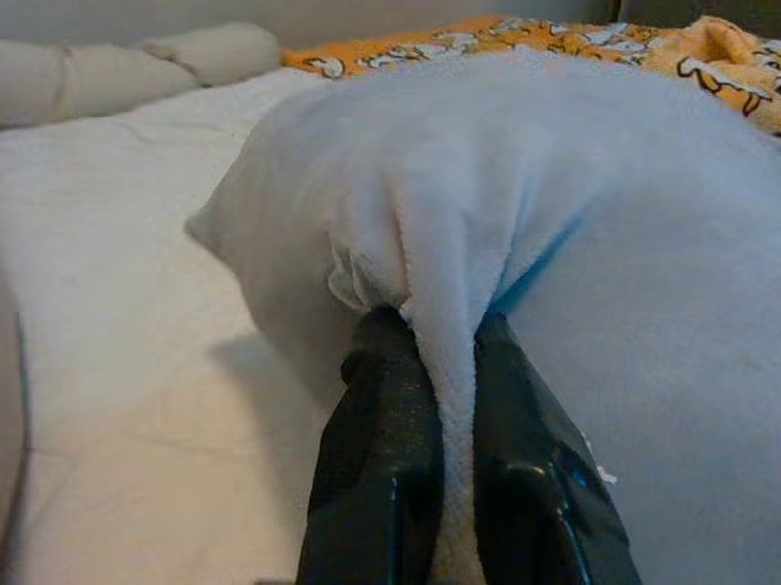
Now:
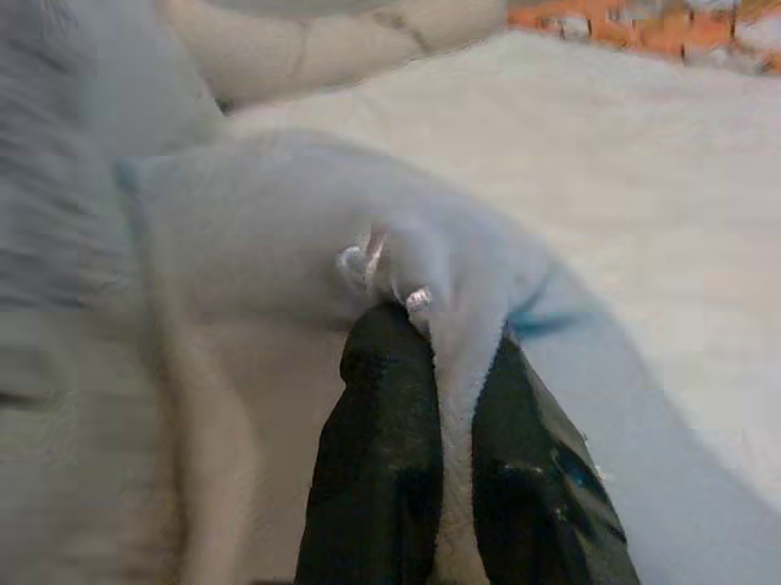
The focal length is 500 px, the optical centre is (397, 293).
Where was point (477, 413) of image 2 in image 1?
on the gripper
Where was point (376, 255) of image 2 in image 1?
moved
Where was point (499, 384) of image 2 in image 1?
on the gripper
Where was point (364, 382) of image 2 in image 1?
on the gripper
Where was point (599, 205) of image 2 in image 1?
hidden
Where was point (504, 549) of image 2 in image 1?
on the gripper
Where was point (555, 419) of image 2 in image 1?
on the gripper
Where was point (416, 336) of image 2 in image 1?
on the gripper
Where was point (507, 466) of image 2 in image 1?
on the gripper
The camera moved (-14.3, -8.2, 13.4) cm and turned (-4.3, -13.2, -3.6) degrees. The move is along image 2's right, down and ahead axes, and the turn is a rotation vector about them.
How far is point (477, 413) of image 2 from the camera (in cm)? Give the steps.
Same point in image 1: it moves with the camera, so can't triangulate
Depth by eye: about 6.4 cm
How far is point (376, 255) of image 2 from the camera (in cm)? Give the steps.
Same point in image 1: it moved, so can't triangulate
Depth by eye: about 9.2 cm
